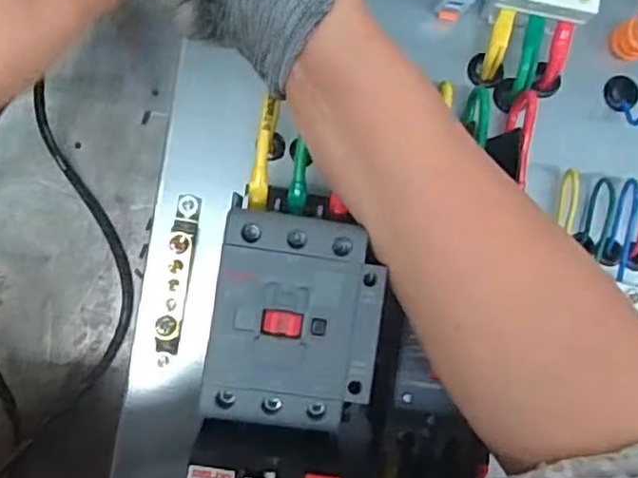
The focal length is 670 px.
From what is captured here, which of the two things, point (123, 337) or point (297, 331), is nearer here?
point (297, 331)

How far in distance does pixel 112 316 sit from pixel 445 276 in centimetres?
22.5

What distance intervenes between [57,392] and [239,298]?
186mm

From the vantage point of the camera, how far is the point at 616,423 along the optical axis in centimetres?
26.4

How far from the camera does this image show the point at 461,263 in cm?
27.7

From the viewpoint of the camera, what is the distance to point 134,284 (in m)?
0.413

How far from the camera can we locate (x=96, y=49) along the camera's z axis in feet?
1.340

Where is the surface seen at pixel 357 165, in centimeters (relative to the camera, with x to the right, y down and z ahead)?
(1.6, -3.2, 28.9)

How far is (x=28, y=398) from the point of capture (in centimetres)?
41.2

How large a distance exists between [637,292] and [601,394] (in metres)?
0.138

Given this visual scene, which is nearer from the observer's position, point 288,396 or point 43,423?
point 288,396

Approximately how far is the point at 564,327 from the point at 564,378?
2.0 centimetres

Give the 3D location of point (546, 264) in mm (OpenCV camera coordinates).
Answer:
(92, 10, 272)

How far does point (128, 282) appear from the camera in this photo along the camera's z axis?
1.352ft

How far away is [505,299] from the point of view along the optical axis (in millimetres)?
271

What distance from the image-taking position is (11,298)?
1.351ft

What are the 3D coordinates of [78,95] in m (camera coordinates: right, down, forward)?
(-0.149, -0.089, 0.411)

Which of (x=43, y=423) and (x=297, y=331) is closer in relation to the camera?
(x=297, y=331)

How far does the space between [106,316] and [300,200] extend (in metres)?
0.162

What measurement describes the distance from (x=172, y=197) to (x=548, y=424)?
24.3 cm

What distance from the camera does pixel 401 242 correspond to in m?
0.289
